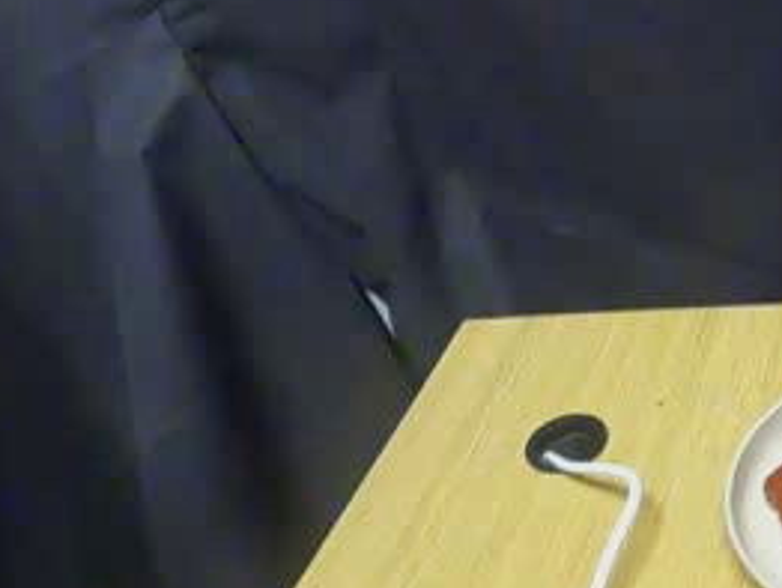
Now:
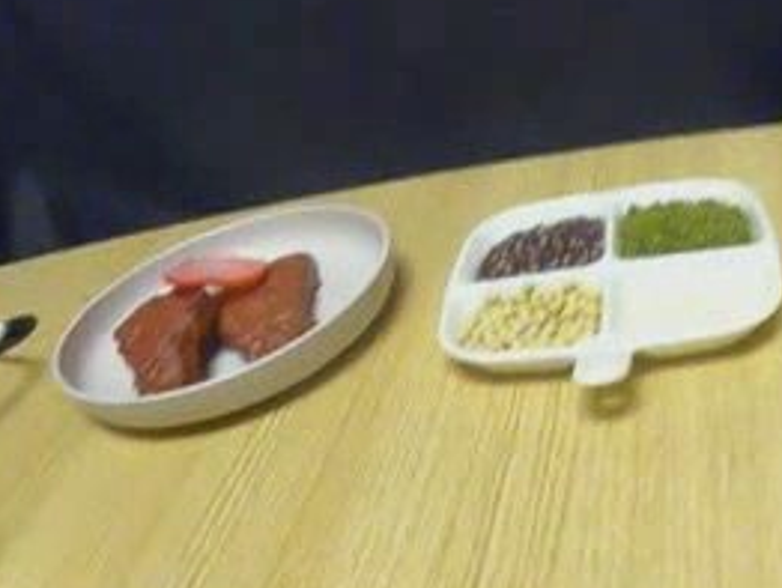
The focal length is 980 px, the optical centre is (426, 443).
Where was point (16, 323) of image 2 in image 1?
[569, 424]
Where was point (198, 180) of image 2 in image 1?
[715, 232]
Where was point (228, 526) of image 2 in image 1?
out of view
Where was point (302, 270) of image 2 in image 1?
out of view
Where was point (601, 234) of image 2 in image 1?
out of view
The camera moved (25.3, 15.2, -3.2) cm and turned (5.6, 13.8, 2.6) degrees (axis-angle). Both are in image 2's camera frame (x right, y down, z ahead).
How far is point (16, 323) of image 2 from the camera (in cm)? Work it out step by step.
Match in image 1: (569, 424)
Lens distortion: too large to triangulate
Estimated depth ≈ 68.1 cm
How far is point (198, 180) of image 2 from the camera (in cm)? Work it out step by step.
Match in image 1: (715, 232)
Lens distortion: too large to triangulate
Estimated depth ≈ 87.3 cm
